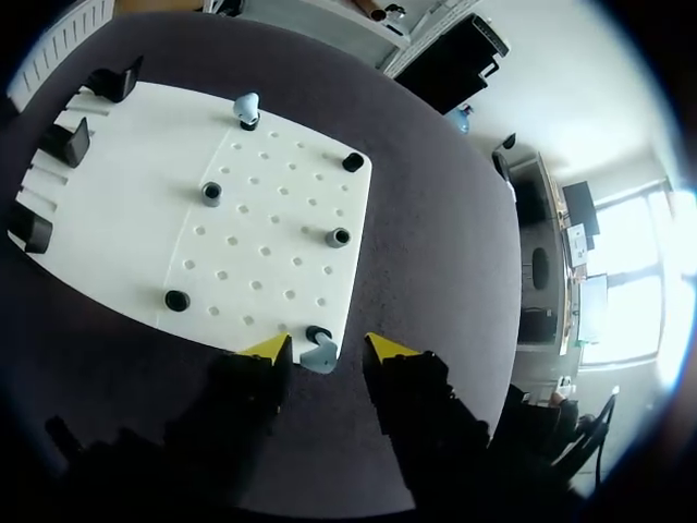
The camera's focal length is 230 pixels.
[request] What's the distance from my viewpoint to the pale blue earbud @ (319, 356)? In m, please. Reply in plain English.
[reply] Somewhere near 0.102 m.
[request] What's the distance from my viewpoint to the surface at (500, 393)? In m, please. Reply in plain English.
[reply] Somewhere near 0.252 m.
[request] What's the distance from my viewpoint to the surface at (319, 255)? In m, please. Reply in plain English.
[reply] Somewhere near 0.144 m.
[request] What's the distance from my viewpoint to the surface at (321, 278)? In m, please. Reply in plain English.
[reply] Somewhere near 0.142 m.
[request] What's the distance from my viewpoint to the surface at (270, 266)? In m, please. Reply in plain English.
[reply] Somewhere near 0.129 m.
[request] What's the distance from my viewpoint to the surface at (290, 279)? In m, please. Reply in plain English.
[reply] Somewhere near 0.133 m.
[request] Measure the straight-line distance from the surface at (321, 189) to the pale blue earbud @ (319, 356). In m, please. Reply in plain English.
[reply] Best guess: 0.106 m.
